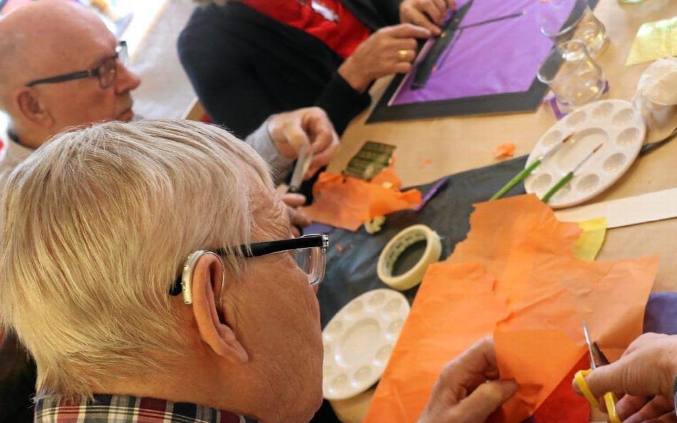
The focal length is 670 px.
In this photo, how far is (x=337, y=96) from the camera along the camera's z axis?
5.81ft

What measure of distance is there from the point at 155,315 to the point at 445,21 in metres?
1.33

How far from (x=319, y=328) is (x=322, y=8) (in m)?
1.53

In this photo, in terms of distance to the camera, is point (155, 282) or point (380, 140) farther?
point (380, 140)

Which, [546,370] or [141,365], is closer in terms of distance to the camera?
[141,365]

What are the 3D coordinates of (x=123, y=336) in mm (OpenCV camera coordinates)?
(-229, 133, 702)

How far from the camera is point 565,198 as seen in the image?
1.12m

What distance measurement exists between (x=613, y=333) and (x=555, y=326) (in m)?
0.08

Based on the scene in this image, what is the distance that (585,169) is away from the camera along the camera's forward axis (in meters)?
1.13

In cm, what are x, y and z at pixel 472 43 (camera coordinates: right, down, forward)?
(32, -39, 162)

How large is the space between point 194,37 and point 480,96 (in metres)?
1.04

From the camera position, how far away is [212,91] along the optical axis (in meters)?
2.11

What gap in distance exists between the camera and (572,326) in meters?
0.92

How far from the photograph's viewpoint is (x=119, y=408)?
709mm

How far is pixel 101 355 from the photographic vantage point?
28.1 inches

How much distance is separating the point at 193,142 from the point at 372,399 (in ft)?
1.87

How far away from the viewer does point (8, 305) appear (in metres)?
0.76

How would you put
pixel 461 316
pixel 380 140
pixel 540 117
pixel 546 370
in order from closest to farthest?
pixel 546 370 < pixel 461 316 < pixel 540 117 < pixel 380 140

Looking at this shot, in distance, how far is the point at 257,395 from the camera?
0.77m

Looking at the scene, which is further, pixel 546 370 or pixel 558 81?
pixel 558 81

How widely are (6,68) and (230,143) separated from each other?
1220mm

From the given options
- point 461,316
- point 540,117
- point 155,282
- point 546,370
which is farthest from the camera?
point 540,117

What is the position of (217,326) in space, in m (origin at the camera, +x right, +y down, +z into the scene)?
(-0.13, 0.12, 0.71)
